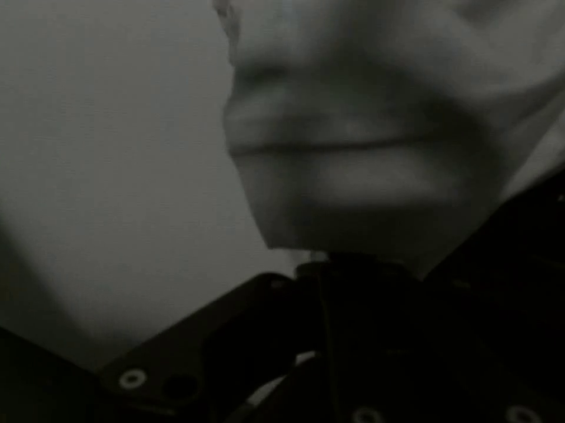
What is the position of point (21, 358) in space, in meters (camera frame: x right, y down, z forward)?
(-0.337, 0.191, 0.539)

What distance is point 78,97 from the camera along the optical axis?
293 mm

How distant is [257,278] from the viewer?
4.84 inches

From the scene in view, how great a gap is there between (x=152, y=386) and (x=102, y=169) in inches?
10.99

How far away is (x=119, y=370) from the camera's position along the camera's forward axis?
0.284 ft

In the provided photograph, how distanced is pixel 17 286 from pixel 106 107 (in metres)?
0.30

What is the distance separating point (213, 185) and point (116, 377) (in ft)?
0.76

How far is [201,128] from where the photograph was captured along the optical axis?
0.28 metres

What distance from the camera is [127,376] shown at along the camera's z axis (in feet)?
0.28

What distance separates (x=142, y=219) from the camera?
1.150ft

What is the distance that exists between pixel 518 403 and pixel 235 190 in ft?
0.82

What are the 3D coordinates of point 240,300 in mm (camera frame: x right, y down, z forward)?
(-11, 23, 113)

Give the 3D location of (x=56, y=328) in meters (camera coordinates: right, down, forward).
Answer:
(-0.273, 0.141, 0.506)

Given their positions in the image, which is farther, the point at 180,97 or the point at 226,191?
the point at 226,191

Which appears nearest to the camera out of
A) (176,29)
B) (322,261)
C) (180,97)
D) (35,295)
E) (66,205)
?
(322,261)

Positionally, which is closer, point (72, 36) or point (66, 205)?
point (72, 36)

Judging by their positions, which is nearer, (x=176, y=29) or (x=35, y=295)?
(x=176, y=29)

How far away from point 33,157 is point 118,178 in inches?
2.98

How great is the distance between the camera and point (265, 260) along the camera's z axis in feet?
1.13

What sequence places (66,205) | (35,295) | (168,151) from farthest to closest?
1. (35,295)
2. (66,205)
3. (168,151)

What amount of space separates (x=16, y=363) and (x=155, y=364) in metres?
0.57

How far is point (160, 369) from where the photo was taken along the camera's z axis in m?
0.09

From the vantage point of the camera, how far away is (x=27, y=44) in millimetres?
277
